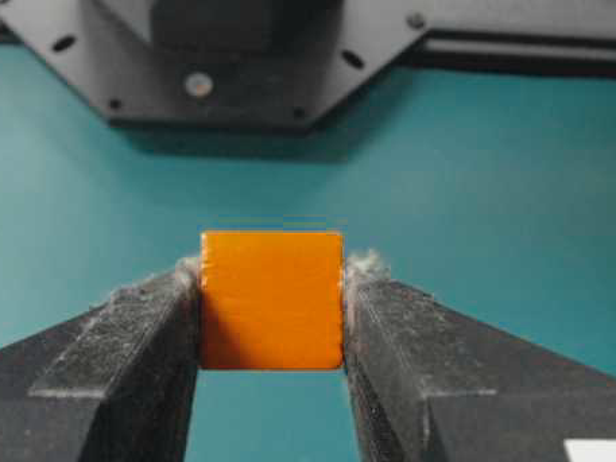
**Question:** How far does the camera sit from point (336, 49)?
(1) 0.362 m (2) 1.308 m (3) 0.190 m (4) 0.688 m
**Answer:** 1

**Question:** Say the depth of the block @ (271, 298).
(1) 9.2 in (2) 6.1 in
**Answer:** 2

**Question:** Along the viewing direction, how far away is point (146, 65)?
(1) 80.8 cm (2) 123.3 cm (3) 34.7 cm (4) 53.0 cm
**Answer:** 3

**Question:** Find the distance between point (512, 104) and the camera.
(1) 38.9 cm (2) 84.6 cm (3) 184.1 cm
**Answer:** 1

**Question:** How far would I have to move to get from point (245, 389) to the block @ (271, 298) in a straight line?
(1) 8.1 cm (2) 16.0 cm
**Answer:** 2

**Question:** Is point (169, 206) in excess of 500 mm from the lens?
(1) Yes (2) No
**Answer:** 2

